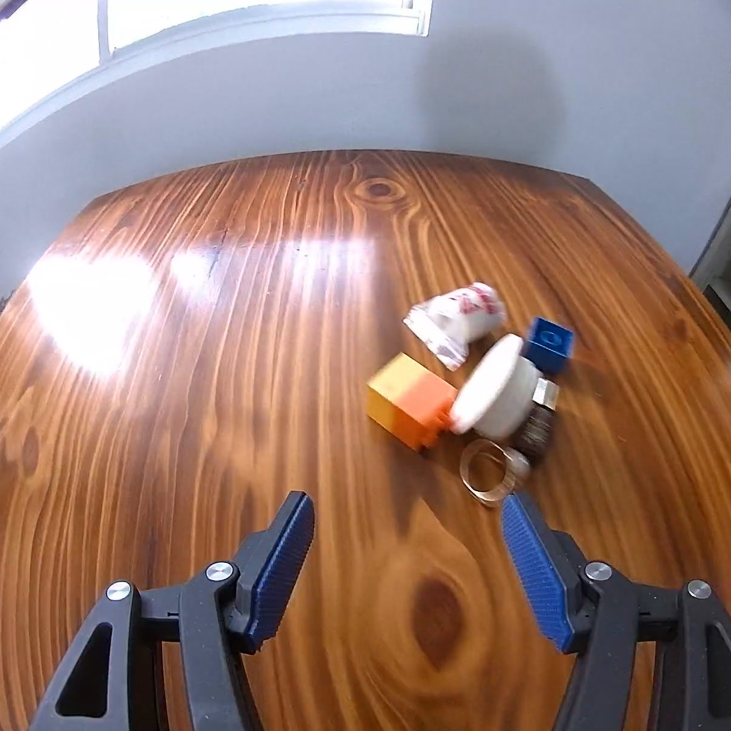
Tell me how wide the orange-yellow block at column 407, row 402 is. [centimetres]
5 centimetres.
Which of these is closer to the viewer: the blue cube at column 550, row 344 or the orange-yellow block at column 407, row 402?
The orange-yellow block.
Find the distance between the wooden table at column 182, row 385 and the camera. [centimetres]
23 centimetres.
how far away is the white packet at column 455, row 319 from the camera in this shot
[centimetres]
24 centimetres.
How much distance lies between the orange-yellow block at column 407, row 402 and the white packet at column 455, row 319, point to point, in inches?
3 inches.
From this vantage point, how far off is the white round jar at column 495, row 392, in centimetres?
18 centimetres.
